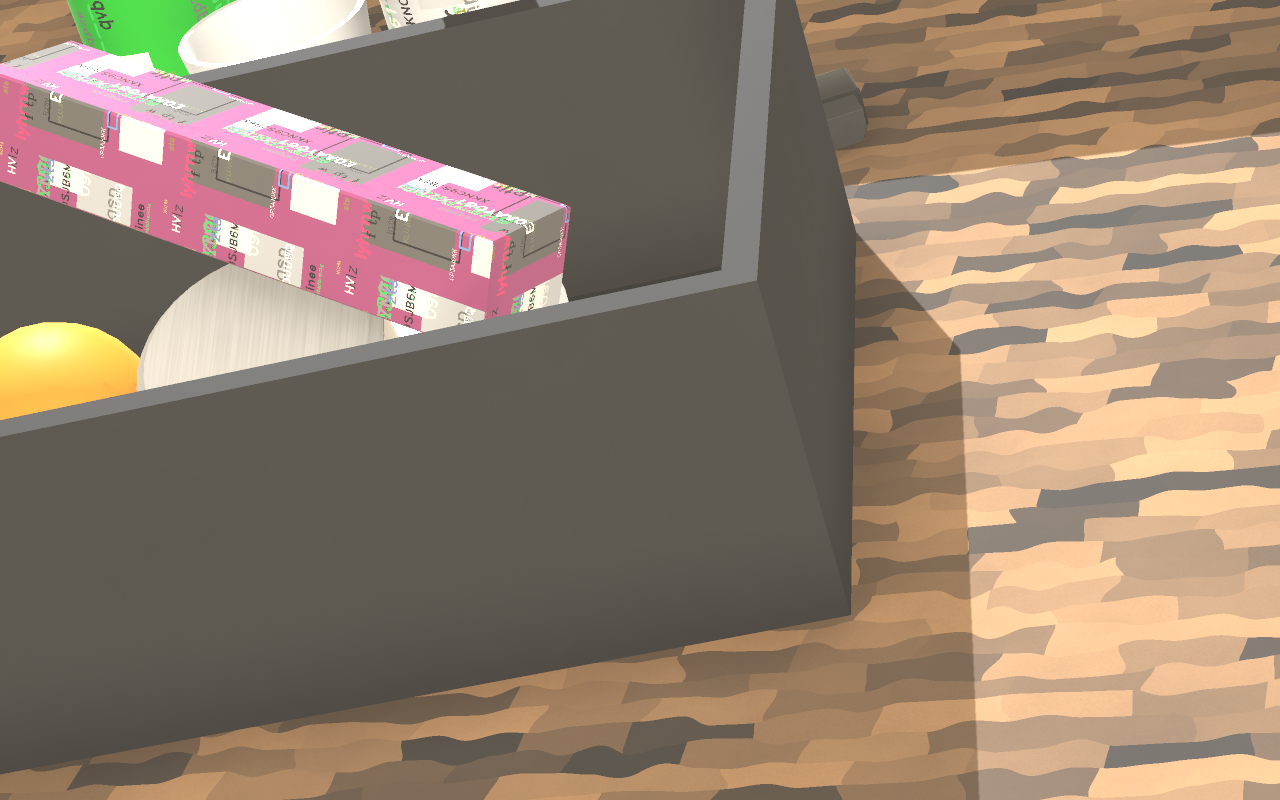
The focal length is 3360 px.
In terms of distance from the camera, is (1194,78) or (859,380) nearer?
(859,380)

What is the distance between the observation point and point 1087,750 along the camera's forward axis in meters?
0.945

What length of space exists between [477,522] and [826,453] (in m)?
0.114

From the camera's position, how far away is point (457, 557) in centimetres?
103.4

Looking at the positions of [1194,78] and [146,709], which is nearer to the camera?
[146,709]

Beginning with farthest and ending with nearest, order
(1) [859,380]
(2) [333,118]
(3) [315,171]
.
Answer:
(2) [333,118]
(1) [859,380]
(3) [315,171]

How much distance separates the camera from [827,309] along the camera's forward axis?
112.9 cm

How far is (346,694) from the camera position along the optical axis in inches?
41.84

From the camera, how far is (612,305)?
0.990 meters

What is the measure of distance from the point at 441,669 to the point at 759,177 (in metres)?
0.184

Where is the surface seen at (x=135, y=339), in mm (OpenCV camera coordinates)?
(-194, -23, 1291)

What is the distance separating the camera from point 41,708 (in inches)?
42.24

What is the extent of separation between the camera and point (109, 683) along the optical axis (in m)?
1.066

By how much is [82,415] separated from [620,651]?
0.182m

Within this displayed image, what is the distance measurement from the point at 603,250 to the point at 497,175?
0.049 m

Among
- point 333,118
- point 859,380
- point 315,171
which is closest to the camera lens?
point 315,171

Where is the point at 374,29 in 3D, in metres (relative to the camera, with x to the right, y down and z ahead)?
(-0.124, -0.174, 1.573)

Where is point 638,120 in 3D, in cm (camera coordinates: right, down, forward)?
(-0.1, -10.3, 123.1)

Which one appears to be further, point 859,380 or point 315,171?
point 859,380

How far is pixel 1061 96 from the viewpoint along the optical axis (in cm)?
131.5

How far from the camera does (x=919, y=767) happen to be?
37.74 inches

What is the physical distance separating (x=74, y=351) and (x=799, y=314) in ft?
0.904

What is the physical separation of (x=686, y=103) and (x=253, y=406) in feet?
0.905
